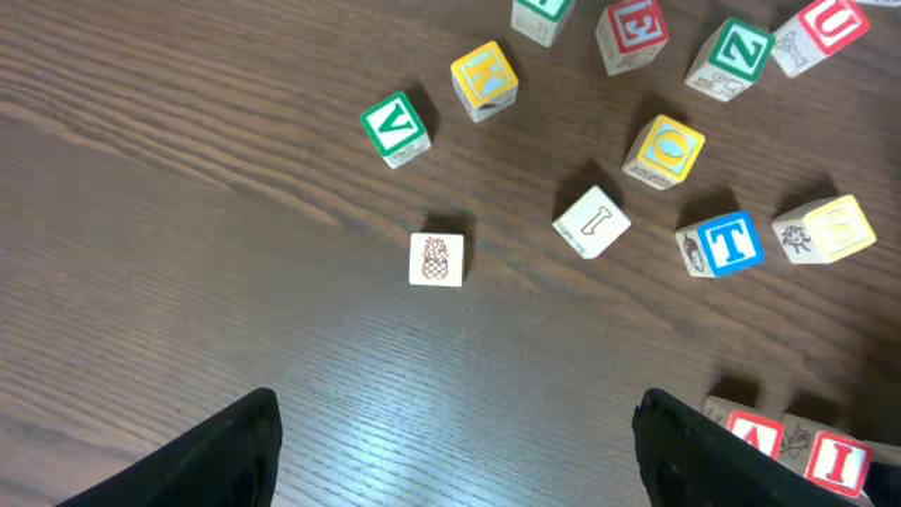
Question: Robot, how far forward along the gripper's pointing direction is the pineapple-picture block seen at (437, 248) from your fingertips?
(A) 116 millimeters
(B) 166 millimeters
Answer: B

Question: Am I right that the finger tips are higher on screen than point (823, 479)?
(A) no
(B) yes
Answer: B

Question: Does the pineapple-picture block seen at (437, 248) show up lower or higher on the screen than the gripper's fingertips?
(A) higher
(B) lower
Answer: A

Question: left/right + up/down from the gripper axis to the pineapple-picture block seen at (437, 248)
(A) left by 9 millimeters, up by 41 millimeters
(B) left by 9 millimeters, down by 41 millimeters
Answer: B

